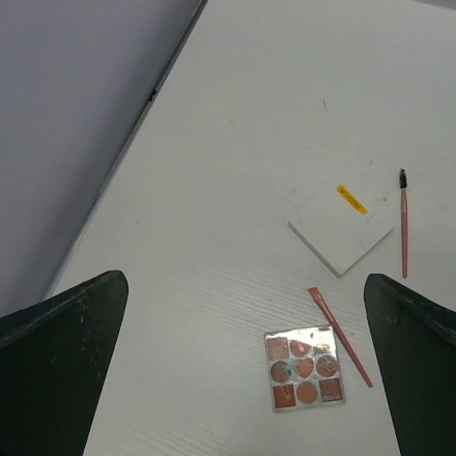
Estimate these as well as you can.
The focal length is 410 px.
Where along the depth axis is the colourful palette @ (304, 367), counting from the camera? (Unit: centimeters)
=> 36.6 cm
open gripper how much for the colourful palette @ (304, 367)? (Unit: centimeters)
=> 6.3 cm
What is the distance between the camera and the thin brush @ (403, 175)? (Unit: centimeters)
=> 42.9 cm
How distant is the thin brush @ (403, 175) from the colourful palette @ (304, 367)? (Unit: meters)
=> 0.224 m
